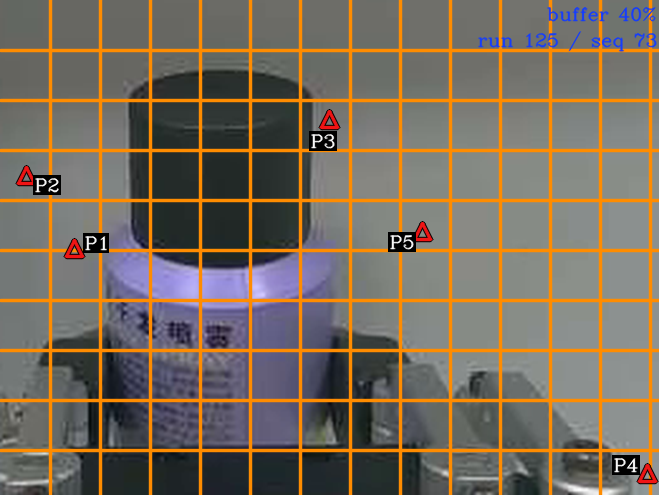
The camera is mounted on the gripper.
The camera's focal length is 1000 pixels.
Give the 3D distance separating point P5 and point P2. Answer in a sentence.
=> Point P5 and point P2 are 10.5 cm apart.
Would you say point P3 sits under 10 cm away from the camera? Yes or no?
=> No.
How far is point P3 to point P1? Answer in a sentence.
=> Taking depth into account, point P3 and point P1 are 7.6 cm apart.
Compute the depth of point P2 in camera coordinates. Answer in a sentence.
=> Measured from the camera, point P2 is 25.6 cm away.
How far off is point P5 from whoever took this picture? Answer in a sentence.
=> Relative to the camera, point P5 sits at a depth of 26.9 cm.
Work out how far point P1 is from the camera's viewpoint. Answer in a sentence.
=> From the viewpoint of this photo, point P1 is 26.4 cm away.
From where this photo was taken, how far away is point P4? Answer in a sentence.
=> Point P4 has a depth from the camera of 29.5 cm.
